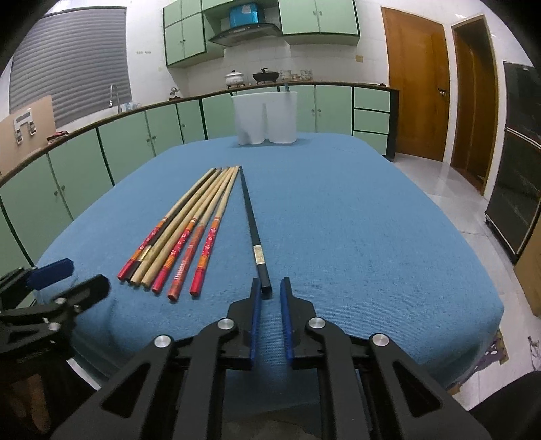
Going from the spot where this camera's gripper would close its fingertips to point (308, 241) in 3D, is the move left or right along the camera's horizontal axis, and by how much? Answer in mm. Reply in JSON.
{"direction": "right", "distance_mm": 30}

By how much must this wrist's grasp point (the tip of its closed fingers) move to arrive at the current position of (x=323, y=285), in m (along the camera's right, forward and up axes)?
(0.033, 0.000, 0.001)

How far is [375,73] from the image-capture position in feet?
5.555

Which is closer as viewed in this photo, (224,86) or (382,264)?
(382,264)

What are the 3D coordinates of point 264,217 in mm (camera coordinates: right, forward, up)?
(-6, 201, 13)

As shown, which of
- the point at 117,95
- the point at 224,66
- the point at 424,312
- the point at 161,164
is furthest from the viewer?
the point at 224,66

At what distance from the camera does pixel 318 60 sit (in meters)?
1.811

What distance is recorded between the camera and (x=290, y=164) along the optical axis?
32.0 centimetres

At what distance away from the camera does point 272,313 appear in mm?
116

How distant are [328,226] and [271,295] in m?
0.086

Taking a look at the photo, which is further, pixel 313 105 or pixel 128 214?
pixel 313 105

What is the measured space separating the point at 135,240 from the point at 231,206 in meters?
0.112

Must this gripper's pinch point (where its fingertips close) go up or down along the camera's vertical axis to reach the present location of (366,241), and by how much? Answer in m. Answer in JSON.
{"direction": "up", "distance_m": 0.027}

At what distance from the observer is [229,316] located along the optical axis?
0.088 metres

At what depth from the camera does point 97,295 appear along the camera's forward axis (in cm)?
10.5

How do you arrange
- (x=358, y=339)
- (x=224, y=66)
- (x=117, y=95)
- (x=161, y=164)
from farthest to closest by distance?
(x=224, y=66) → (x=117, y=95) → (x=161, y=164) → (x=358, y=339)

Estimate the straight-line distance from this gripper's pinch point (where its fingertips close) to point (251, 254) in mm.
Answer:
38

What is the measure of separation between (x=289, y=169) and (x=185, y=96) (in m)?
3.042

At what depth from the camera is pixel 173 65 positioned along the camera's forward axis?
73.86 inches

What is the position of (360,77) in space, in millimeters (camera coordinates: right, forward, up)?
(1069, 1793, 1810)

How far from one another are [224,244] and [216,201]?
7.5cm

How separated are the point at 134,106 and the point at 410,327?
2.630 meters

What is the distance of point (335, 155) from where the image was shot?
35.4 centimetres

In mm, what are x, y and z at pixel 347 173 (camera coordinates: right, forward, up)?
(112, 279, 82)

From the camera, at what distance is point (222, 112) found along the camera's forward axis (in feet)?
6.705

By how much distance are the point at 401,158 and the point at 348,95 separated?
38.91 inches

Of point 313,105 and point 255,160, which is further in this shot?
point 313,105
